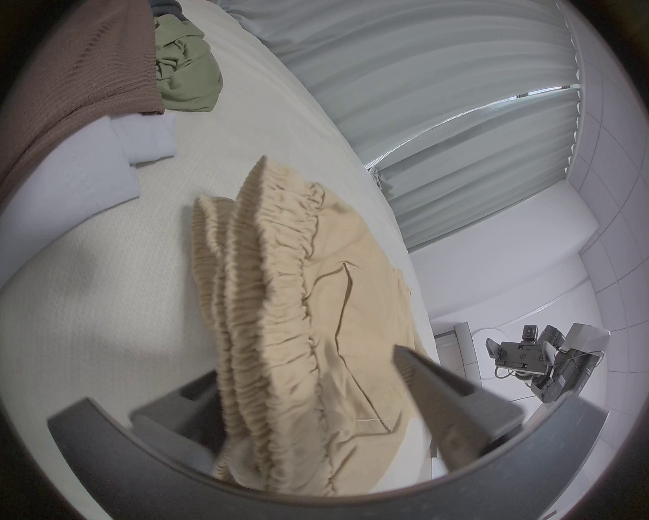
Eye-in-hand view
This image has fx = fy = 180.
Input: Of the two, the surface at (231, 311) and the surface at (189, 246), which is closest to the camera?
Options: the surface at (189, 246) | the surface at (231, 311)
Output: the surface at (231, 311)
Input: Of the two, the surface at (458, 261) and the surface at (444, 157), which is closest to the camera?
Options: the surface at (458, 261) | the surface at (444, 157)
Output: the surface at (444, 157)
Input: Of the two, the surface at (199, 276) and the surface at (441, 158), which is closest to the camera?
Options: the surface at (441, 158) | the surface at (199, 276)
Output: the surface at (199, 276)
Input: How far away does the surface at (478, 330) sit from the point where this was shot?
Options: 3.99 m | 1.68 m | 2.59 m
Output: 1.68 m
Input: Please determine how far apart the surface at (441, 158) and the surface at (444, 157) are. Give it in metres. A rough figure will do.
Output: 0.03 m
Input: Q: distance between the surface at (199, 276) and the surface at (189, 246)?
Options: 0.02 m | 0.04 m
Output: 0.02 m
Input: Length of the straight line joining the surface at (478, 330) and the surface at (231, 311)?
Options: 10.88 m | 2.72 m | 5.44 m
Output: 2.72 m
